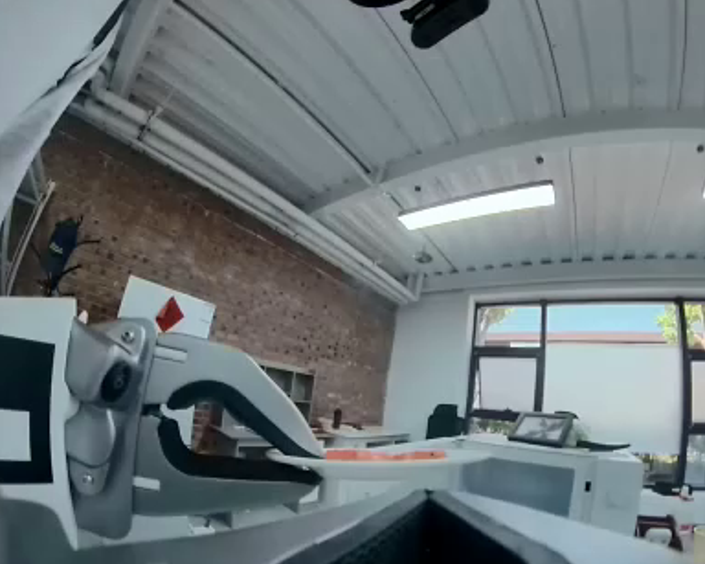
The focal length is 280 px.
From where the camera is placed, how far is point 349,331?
3.226 meters

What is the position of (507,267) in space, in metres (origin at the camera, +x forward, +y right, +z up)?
(2.976, 1.793, 0.244)

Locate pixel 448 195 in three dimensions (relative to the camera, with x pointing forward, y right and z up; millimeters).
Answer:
(2332, 791, 773)

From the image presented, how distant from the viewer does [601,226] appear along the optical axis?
1924mm

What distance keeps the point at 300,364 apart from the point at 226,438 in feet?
3.322

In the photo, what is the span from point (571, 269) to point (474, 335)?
142.1cm

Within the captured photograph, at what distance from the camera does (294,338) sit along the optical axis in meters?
2.719

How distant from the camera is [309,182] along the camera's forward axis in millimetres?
2653

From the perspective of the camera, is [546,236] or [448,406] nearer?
[546,236]

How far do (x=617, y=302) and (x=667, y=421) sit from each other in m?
1.458

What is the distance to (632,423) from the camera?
5.241 ft

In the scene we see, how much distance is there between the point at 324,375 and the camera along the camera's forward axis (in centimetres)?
288.0

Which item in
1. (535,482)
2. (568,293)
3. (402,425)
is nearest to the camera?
(535,482)

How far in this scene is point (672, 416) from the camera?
1.332 m

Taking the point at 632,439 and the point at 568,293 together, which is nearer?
the point at 632,439

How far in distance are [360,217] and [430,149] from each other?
3.646 ft

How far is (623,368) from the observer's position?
6.267ft

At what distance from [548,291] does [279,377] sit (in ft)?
9.692

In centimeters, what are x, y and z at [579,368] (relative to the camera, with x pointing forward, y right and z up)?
(223.5, 242.2, -83.8)

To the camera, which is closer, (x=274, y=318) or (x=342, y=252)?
(x=274, y=318)

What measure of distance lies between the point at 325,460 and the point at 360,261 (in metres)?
2.904

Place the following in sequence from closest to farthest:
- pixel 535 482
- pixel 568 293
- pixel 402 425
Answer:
pixel 535 482, pixel 568 293, pixel 402 425

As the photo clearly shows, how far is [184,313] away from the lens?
5.084 ft
